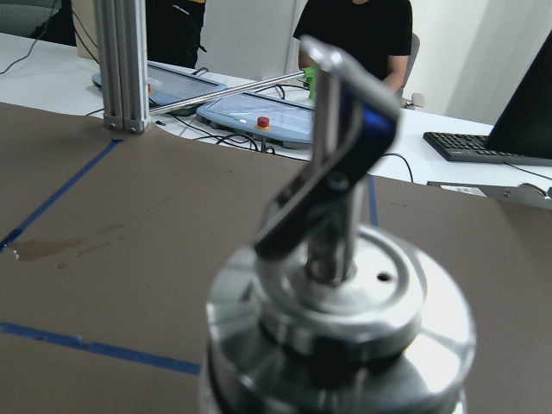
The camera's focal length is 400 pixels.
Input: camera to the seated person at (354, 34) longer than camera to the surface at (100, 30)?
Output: Yes
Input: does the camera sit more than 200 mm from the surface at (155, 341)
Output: Yes
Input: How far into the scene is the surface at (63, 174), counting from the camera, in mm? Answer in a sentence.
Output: Measured from the camera, the surface at (63, 174) is 525 mm away.
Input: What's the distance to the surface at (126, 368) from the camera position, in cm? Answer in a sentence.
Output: The surface at (126, 368) has a depth from the camera of 31.8 cm.
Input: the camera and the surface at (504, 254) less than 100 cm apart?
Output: Yes
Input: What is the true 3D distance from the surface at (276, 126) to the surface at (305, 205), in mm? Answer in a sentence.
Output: The direct distance between the surface at (276, 126) and the surface at (305, 205) works out to 821 mm.
